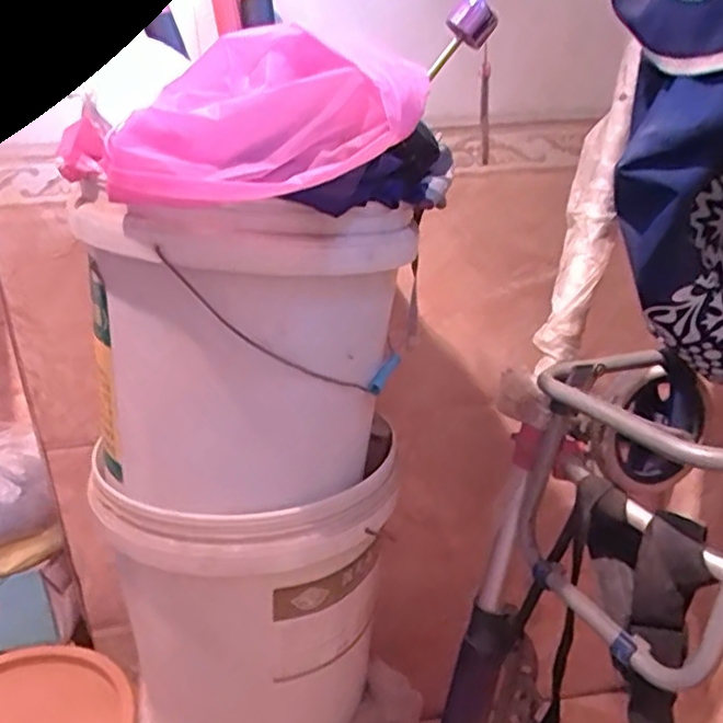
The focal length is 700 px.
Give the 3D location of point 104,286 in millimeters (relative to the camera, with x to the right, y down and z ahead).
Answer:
(-209, -61, 567)

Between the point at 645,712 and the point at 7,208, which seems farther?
the point at 7,208

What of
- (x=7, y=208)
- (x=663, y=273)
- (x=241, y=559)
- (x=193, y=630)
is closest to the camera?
(x=663, y=273)

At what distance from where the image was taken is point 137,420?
0.599 metres

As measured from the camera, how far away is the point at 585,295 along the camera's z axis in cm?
66.2

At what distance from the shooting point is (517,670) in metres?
0.781

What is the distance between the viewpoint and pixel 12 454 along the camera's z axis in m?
1.048

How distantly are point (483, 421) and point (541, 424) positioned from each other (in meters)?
0.259

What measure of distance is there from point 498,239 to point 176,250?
1.578 ft

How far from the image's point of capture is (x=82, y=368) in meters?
0.874

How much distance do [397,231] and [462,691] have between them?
52.2 cm

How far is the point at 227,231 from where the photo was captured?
484 mm

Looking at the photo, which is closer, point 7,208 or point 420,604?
point 7,208

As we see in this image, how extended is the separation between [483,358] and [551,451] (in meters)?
0.277

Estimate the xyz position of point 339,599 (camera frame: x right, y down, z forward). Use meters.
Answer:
(-0.022, 0.239, 0.697)

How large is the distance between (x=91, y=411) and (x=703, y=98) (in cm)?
76.2

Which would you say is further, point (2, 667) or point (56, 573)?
point (56, 573)

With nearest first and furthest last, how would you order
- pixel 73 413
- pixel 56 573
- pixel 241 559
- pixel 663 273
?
pixel 663 273
pixel 241 559
pixel 73 413
pixel 56 573

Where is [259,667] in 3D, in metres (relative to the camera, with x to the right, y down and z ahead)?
(-0.098, 0.293, 0.667)

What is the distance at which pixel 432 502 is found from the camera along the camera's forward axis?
1.005 m

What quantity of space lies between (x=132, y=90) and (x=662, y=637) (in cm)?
70.8

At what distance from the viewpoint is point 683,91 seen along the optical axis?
0.481 m

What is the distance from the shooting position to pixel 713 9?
0.491 m
